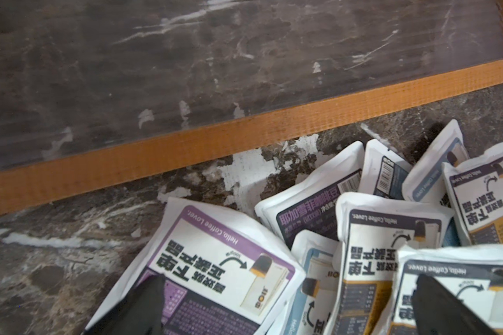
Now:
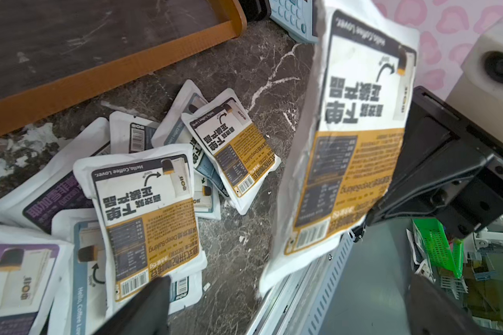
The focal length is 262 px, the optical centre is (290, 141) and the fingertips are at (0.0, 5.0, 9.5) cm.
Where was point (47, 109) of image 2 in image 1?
[326, 123]
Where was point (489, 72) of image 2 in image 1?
out of view
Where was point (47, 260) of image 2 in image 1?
[283, 279]
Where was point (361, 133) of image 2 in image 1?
out of view
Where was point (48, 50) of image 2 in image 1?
[336, 64]
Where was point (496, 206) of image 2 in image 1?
out of view
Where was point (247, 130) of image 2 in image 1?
out of view
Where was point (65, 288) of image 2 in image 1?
[284, 313]
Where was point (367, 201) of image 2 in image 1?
out of view
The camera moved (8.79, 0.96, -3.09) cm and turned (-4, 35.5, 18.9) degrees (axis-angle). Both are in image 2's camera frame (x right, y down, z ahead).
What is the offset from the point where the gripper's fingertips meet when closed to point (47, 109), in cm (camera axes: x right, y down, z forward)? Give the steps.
Match in image 1: (326, 123)
Lens distortion: small
Without the rotation = (326, 123) rotated by (4, -35.5, -18.9) degrees = (142, 118)
Parallax in x = 142 - 47 = 95 px
Pixels from centre = 142 - 290 = -148 px
Depth = (focal length * move right - pixels from centre * move ahead) / parallax = (262 * 8.79 - (-148) * (-3.09)) / 95 = (2302.98 - 457.32) / 95 = 1845.66 / 95 = 19.4 cm
Right of the camera = (x - centre x) * depth / focal length = (47 - 290) * 19.4 / 262 = -18.0 cm
Down from the camera = (y - centre y) * depth / focal length = (109 - 141) * 19.4 / 262 = -2.4 cm
Offset = (right, down, depth) - fingertips = (-18.0, -2.4, 19.4) - (0.0, 5.0, 9.5) = (-18.0, -7.4, 9.9) cm
Is that point where the fingertips would close? no
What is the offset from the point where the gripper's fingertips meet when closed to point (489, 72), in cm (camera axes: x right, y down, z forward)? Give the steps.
Match in image 1: out of view, so can't triangulate
Depth: about 13.4 cm
Right of the camera = (x - centre x) * depth / focal length = (489 - 290) * 13.4 / 262 = 10.2 cm
Down from the camera = (y - centre y) * depth / focal length = (72 - 141) * 13.4 / 262 = -3.5 cm
Offset = (right, down, depth) - fingertips = (10.2, -3.5, 13.4) - (0.0, 5.0, 9.5) = (10.2, -8.5, 3.9) cm
Is that point where the fingertips would close? no
